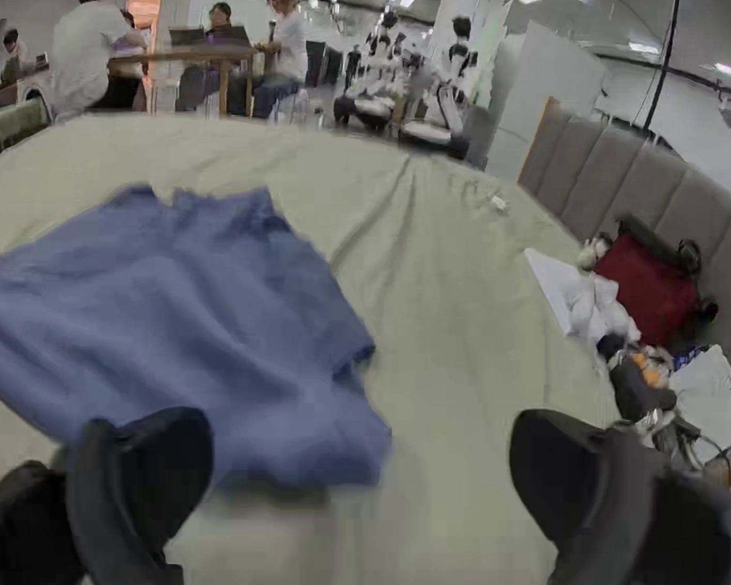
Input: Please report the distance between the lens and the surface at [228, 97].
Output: 182.7 centimeters
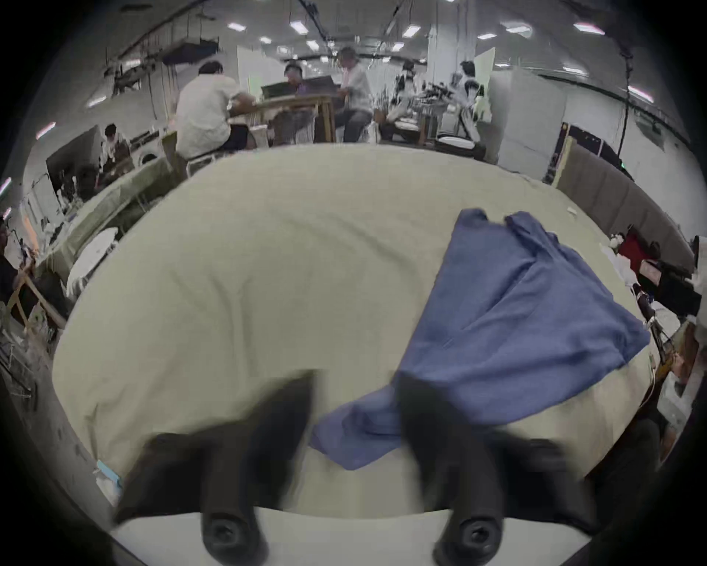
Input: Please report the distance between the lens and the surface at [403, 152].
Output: 73.1 centimeters
